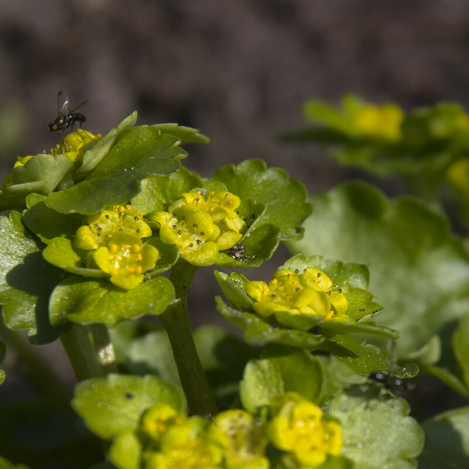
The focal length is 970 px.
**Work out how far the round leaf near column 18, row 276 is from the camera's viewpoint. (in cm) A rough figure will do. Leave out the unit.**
7

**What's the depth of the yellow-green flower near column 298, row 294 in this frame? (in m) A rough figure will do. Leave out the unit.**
0.07

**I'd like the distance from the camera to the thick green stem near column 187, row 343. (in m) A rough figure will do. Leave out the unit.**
0.07

